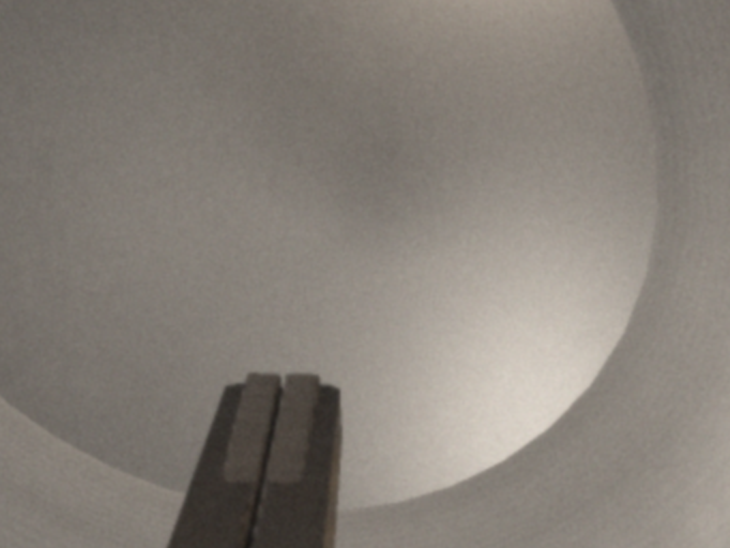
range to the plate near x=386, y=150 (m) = 0.150
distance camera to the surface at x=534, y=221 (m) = 0.152
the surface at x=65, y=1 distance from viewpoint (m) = 0.147
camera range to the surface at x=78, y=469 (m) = 0.200
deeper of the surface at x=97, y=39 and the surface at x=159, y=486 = surface at x=159, y=486
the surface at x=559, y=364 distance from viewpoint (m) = 0.166
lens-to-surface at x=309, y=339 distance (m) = 0.173
